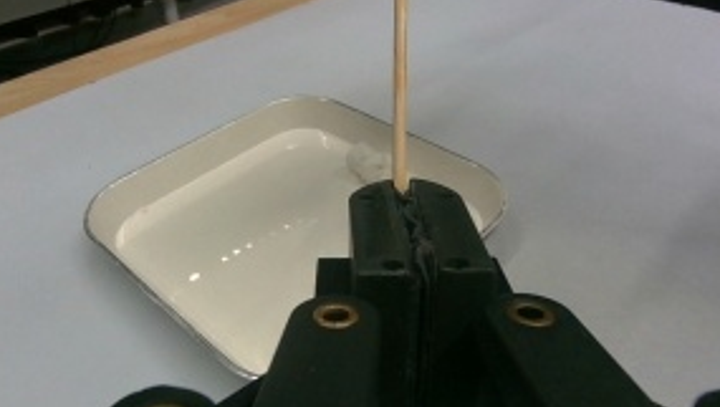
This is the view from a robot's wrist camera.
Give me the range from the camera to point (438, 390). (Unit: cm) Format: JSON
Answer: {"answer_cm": 8.3}
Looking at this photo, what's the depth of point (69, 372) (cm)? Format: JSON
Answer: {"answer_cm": 20.1}
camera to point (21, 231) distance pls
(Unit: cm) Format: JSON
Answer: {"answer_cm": 26.1}
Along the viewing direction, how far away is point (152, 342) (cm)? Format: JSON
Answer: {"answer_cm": 21.1}
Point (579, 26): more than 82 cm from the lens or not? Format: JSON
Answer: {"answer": false}
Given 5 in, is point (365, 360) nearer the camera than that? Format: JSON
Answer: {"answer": true}
